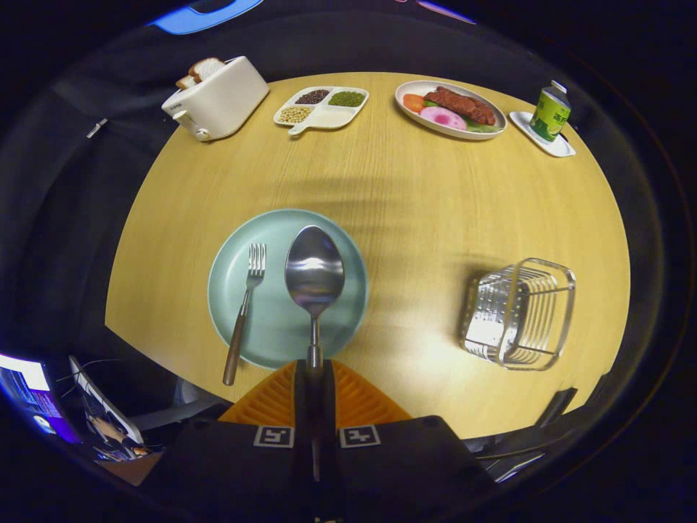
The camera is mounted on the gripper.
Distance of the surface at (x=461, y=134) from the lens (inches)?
11.0 in
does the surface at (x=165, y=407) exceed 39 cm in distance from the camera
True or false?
True
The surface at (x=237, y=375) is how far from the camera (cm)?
25.1 cm
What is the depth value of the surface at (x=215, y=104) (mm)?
288 mm
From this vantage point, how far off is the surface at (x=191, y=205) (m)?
0.346 m
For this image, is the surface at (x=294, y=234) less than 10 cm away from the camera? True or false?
False
